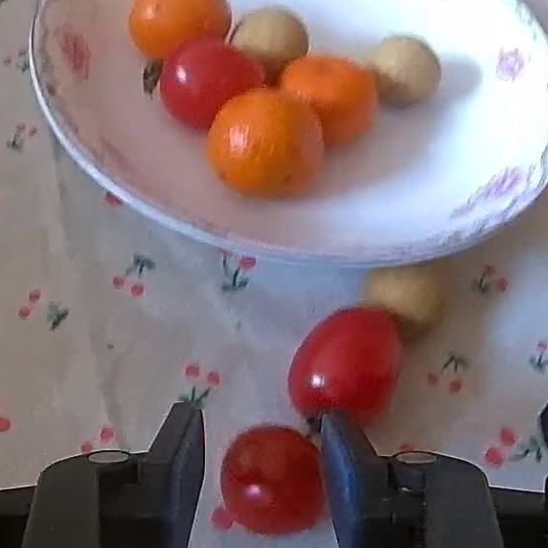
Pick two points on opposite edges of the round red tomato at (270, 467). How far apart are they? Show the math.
Physical size ≈ 2.8 cm
Endpoints: (268, 425), (274, 537)
Apparent size = √((274 − 268)² + (537 − 425)²) = 112 px
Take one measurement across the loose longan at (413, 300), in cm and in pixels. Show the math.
Physical size ≈ 2.4 cm
Endpoints: (364, 304), (444, 298)
Apparent size = √((444 − 364)² + (304 − 298)²) = 80 px
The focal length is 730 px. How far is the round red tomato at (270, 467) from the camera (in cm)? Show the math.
Distance = focal length × physical size ÷ apparent size = 730 × 2.8 ÷ 112 = 18.2 cm
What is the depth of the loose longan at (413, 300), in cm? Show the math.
Distance = focal length × physical size ÷ apparent size = 730 × 2.4 ÷ 80 = 21.9 cm
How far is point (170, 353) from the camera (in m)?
0.210
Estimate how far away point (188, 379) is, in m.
0.207
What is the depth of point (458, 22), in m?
0.282
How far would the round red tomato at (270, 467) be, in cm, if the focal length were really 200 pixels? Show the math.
Distance = focal length × physical size ÷ apparent size = 200 × 2.8 ÷ 112 = 5.0 cm
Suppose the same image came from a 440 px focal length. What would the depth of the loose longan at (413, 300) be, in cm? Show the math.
Distance = focal length × physical size ÷ apparent size = 440 × 2.4 ÷ 80 = 13.2 cm
